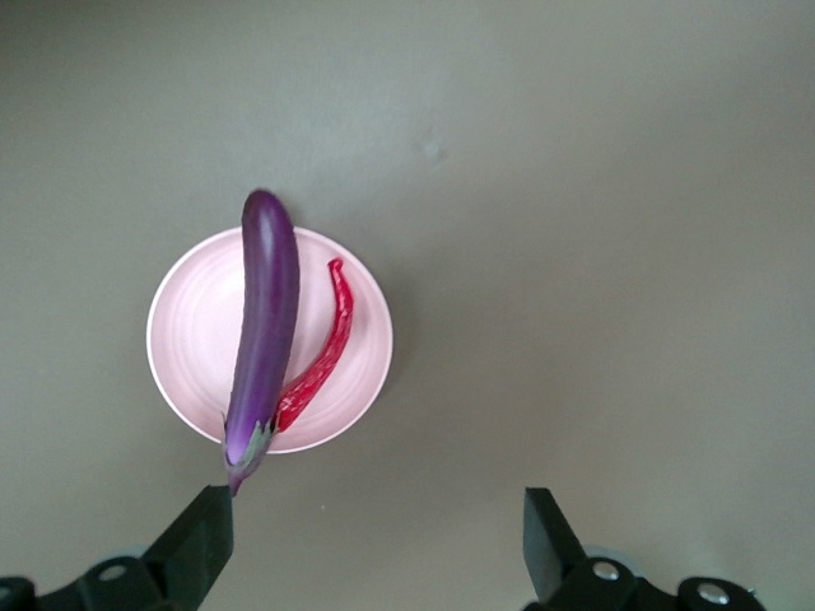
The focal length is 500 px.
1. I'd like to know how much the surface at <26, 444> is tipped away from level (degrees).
0 deg.
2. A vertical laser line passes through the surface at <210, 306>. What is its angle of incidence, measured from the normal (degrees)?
5 deg.
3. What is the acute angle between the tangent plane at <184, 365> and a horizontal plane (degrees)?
26 deg.
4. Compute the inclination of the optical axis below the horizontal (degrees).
75 deg.
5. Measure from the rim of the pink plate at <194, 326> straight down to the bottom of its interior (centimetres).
2.2 centimetres.
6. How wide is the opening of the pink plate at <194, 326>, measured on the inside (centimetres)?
19.3 centimetres.
